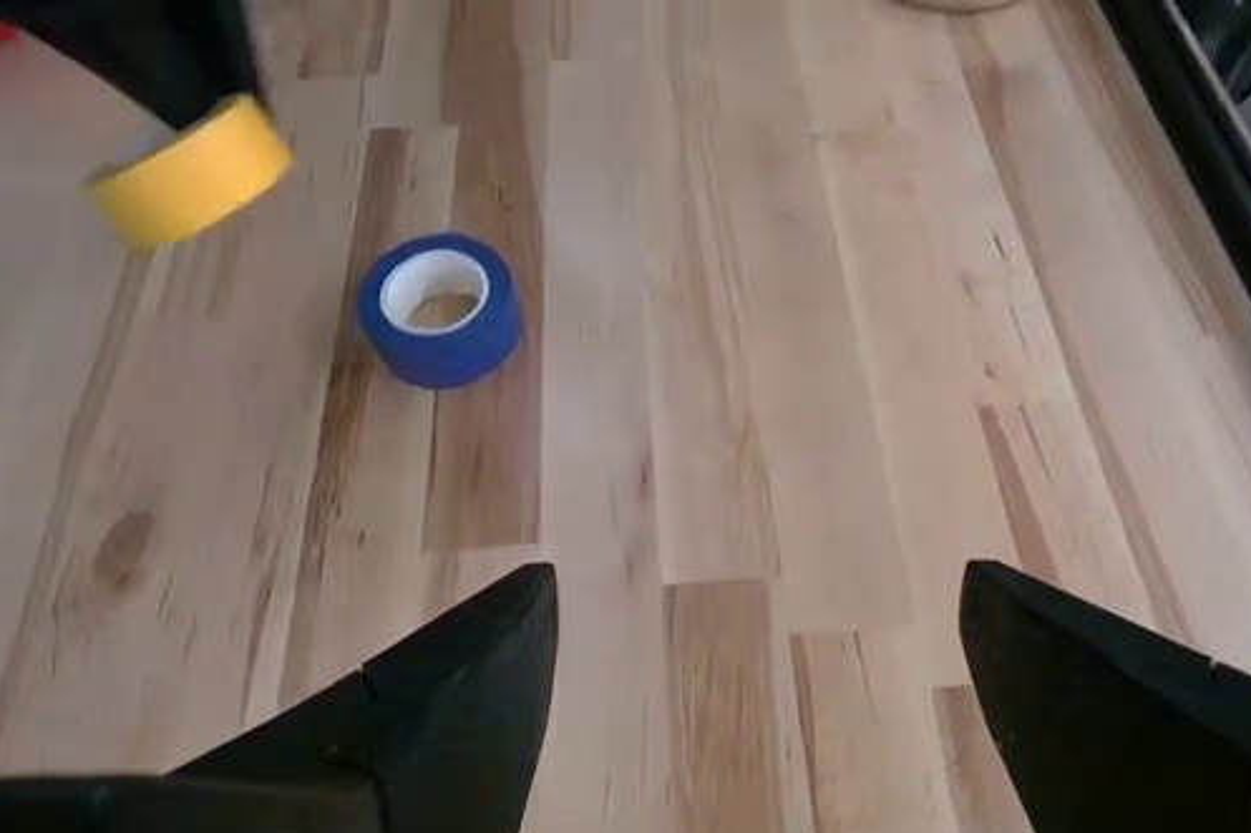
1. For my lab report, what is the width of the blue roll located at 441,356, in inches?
About 2.4 in.
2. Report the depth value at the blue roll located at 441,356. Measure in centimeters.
About 32.1 cm.
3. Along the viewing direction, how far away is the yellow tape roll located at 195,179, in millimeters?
About 267 mm.
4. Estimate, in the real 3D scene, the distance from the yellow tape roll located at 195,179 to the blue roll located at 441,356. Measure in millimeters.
About 100 mm.
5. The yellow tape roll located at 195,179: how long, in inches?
About 2.4 in.
